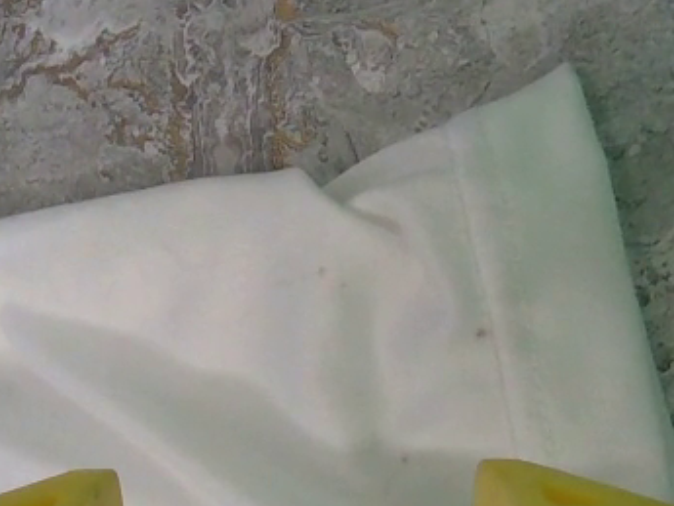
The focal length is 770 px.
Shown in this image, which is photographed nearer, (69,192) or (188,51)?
(188,51)

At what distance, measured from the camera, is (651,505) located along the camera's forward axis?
0.266 feet

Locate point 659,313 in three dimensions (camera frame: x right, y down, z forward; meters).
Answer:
(0.057, 0.011, 0.140)

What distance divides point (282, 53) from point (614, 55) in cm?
6.5

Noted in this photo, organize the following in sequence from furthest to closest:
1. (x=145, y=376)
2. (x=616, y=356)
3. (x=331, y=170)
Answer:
(x=145, y=376), (x=331, y=170), (x=616, y=356)

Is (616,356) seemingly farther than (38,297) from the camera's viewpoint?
No

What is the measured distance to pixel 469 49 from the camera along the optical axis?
0.144m

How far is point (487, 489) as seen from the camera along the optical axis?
0.300 feet

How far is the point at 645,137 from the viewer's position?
0.444 ft

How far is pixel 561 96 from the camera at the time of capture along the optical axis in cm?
13.3

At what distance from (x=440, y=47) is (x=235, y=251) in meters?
0.061

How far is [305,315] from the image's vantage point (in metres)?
0.159

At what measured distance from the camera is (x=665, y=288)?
0.139 metres

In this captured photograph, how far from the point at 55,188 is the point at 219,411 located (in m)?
0.073

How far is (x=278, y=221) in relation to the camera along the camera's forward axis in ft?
0.524

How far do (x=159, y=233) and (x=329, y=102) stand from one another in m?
0.051

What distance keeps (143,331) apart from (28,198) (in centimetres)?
4.9

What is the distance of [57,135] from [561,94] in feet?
0.401

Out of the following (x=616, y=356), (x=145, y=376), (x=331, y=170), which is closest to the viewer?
(x=616, y=356)

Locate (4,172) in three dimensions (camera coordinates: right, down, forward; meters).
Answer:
(-0.089, -0.021, 0.197)

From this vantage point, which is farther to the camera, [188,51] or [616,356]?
[188,51]

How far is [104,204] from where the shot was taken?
0.181 m

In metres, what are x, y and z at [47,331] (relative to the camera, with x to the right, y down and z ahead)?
(-0.077, 0.021, 0.200)
